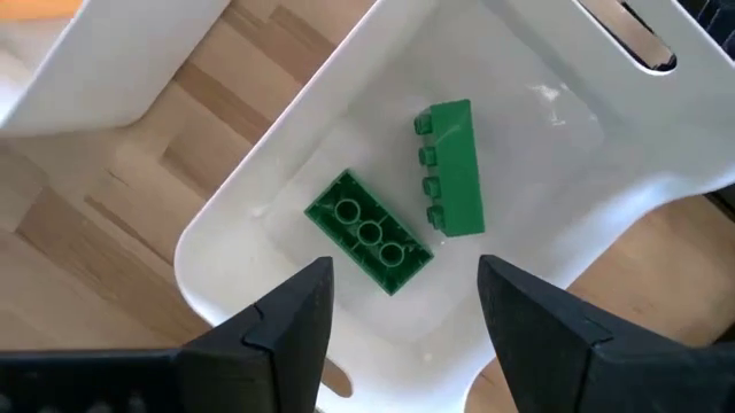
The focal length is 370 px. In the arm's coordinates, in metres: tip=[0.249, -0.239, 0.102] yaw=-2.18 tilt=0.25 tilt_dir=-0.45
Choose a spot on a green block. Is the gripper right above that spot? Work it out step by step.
Green block: at (348, 212)
Going straight down, the gripper lands at: (401, 221)
Gap right in the picture ≈ -0.029 m
Gap up in the picture ≈ 0.004 m
Picture right, in the arm's axes = (cos(yaw), sin(yaw)) = (cos(-2.18), sin(-2.18)) = (-0.572, -0.820)
Picture up, in the arm's axes = (-sin(yaw), cos(yaw)) = (0.820, -0.572)
Move = gap right × picture right + gap up × picture up = -0.029 × (-0.572, -0.820) + 0.004 × (0.820, -0.572) = (0.020, 0.021) m
New position = tip + move = (0.249, -0.239) + (0.020, 0.021) = (0.269, -0.218) m
Distance to move = √(0.020² + 0.021²) = 0.029 m
Lined up (within 0.02 m)? 0.029 ≥ 0.02, so no
